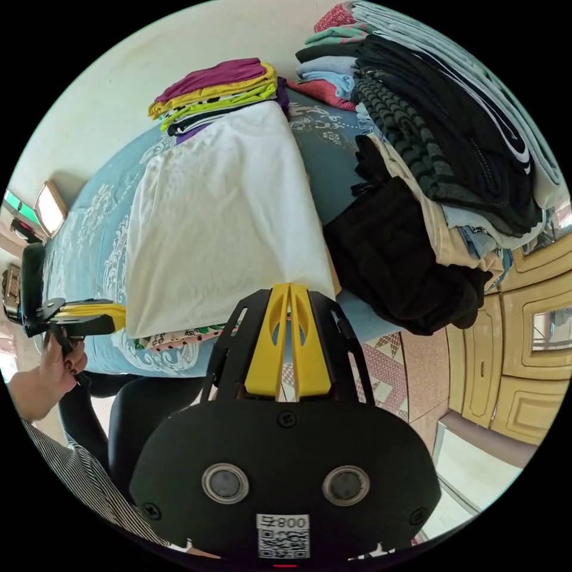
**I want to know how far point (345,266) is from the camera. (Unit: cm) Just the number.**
25

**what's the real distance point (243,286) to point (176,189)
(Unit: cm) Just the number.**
26

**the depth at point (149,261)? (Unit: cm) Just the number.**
23

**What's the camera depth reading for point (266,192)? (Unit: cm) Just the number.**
25

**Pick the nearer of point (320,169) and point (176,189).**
point (176,189)

